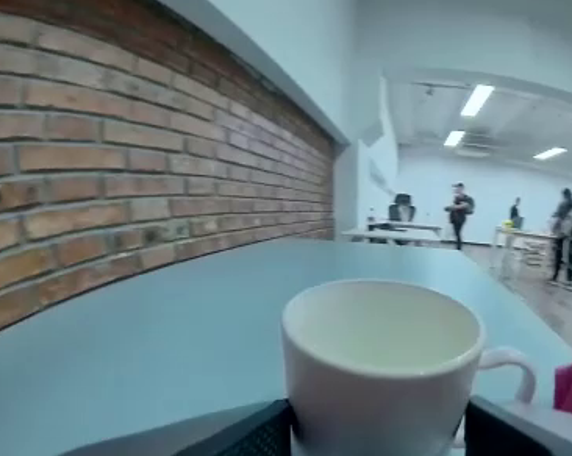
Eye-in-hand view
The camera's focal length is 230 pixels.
Input: From the camera's point of view, which is nearer: the point at (522, 289) or the point at (519, 305)? Answer in JSON.
Output: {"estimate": "point at (519, 305)"}
Input: Distance of the handle near (511, 372) from the lens in centimeters? Answer in JSON.
Output: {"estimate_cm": 11.7}
Input: Estimate the distance from the camera to the point at (219, 164). Use centimeters. Answer in JSON.
Output: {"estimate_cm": 81.7}
Input: Measure how far the point at (174, 266) and the handle near (511, 372) are from each other. Use centimeters. Answer in JSON.
Output: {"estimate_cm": 71.1}
Input: what is distance between the point at (522, 289) and the point at (344, 131)
Use centimeters. Answer in JSON.
Output: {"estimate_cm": 282.9}
Input: I want the one farther from the camera, the point at (174, 266) or the point at (294, 97). Answer in JSON.
Output: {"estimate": "point at (294, 97)"}
Input: I'd like to know which is nearer the camera: the point at (344, 131) or the point at (541, 395). Answer in JSON.
Output: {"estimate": "point at (541, 395)"}
Input: Measure how far the point at (541, 395) and the point at (519, 305) are from each other. Use centimeters. Answer in JSON.
Output: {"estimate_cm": 23.4}
